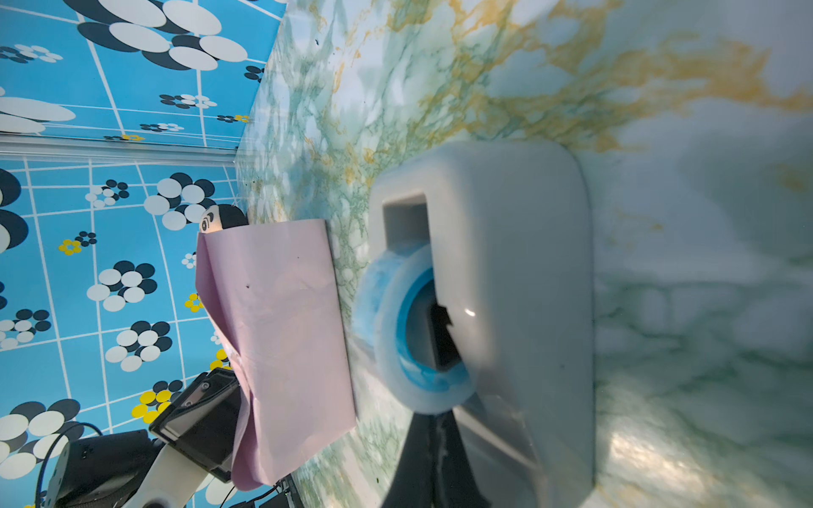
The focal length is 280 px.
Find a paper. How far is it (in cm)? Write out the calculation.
Location: (264, 279)
Edge pixels: (255, 225), (299, 466)
Apparent size = sqrt((299 - 255)^2 + (466 - 225)^2) = 245 px
Actual size: about 18.0 cm
Depth = focal length * actual size / apparent size = 280 * 18.0 / 245 = 20.6 cm
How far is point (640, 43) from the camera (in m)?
0.074
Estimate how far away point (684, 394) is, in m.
0.075
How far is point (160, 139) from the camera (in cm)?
65.9
